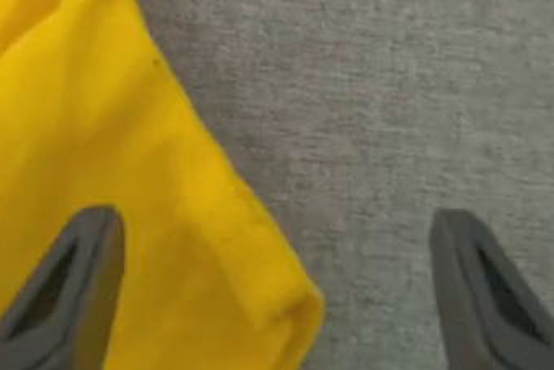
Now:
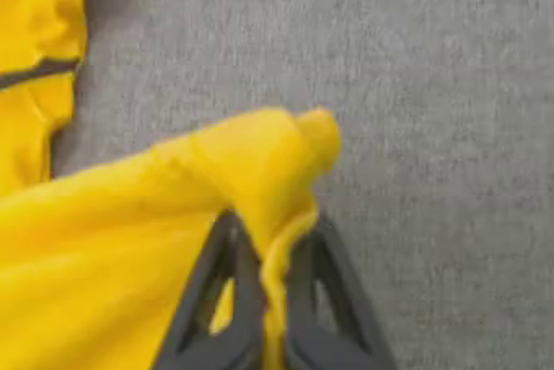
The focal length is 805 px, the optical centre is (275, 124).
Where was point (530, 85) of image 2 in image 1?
[430, 65]
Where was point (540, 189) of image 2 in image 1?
[425, 214]
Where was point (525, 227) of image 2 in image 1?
[400, 264]
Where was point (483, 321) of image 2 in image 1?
out of view
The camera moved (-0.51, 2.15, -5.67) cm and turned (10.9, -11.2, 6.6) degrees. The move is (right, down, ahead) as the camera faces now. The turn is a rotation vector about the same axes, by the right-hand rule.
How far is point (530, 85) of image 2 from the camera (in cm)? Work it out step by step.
Same point in image 1: (430, 65)
Lens distortion: small
Without the rotation = (430, 65) rotated by (-10.9, 11.2, -6.6) degrees = (603, 192)
Parallax in y = 192 - 85 = 107 px
Pixels from centre = 192 - 124 = 68 px
Depth = (focal length × move down - pixels from centre × move ahead) / parallax = (805 × 2.15 - 68 × (-5.67)) / 107 = (1730.75 - (-385.56)) / 107 = 2116.31 / 107 = 19.8 cm
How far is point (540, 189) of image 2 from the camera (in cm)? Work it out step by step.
Same point in image 1: (425, 214)
Lens distortion: small
Without the rotation = (425, 214) rotated by (-10.9, 11.2, -6.6) degrees = (626, 355)
Parallax in y = 355 - 189 = 166 px
Pixels from centre = 355 - 124 = 231 px
Depth = (focal length × move down - pixels from centre × move ahead) / parallax = (805 × 2.15 - 231 × (-5.67)) / 166 = (1730.75 - (-1309.77)) / 166 = 3040.52 / 166 = 18.3 cm
